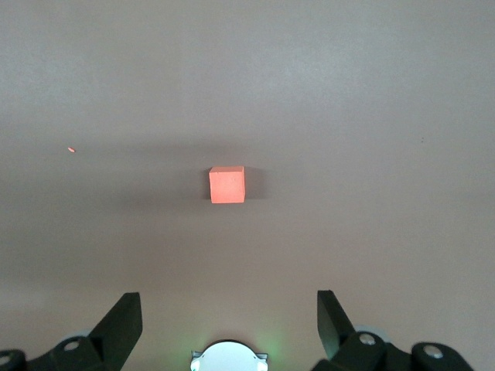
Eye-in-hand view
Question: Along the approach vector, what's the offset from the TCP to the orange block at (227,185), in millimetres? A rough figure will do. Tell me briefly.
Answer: The orange block at (227,185): 395mm.

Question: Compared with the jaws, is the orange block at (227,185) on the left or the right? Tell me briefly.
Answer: Hmm, left.

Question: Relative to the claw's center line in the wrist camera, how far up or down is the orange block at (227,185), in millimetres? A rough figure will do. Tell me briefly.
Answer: 16mm up in the wrist view.

